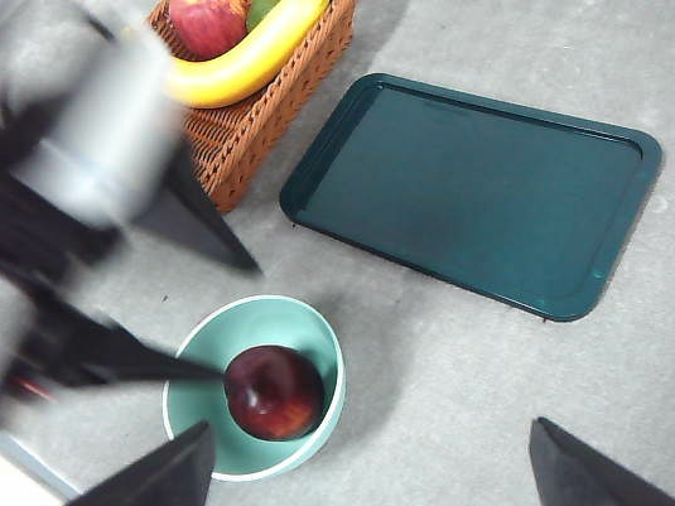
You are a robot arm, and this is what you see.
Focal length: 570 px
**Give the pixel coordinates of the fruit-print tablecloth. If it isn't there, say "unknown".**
unknown

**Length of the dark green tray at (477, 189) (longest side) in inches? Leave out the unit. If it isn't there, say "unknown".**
10.6

